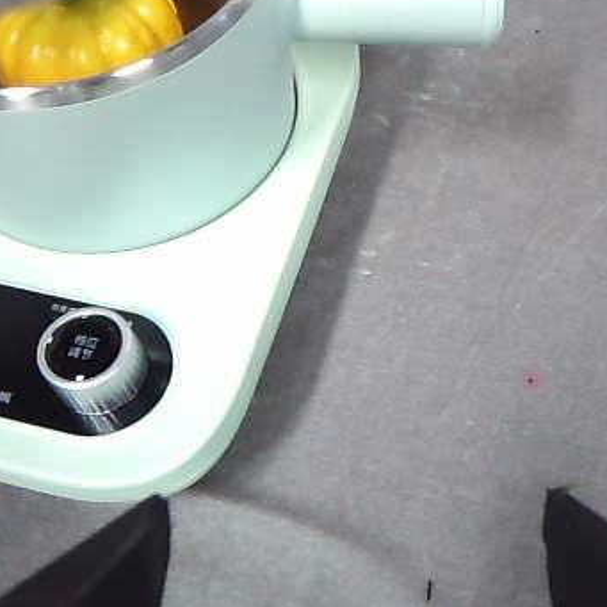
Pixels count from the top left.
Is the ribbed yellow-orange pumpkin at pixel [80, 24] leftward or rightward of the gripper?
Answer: With respect to the fingers, the ribbed yellow-orange pumpkin at pixel [80, 24] is located on the left.
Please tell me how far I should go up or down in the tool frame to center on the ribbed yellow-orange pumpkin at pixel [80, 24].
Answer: In the eye-in-hand camera, the up/down gap between the gripper's aim and the ribbed yellow-orange pumpkin at pixel [80, 24] is 0.068 meters up.
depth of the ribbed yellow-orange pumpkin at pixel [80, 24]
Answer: From where the picture was taken, the ribbed yellow-orange pumpkin at pixel [80, 24] is about 0.315 meters away.
